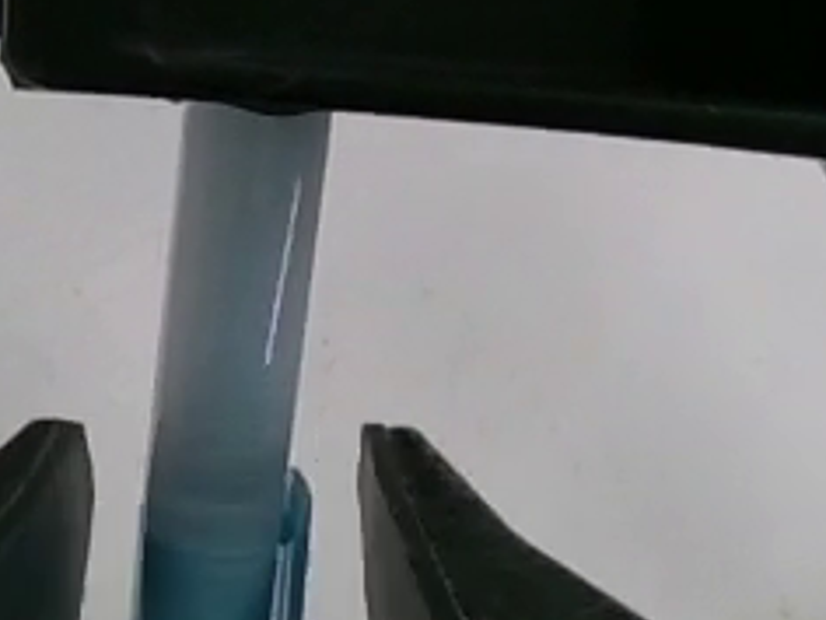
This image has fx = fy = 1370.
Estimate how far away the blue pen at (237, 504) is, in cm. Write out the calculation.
Actual size ≈ 1.7 cm
Opposite edges: (146, 495), (306, 512)
Size in pixels = √((306 - 146)² + (512 - 495)²) = 161 px
Distance = focal length × actual size / size in pixels = 1370 × 1.7 / 161 = 14.5 cm
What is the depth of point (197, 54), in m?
0.12
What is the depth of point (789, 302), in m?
0.57
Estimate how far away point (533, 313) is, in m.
0.46
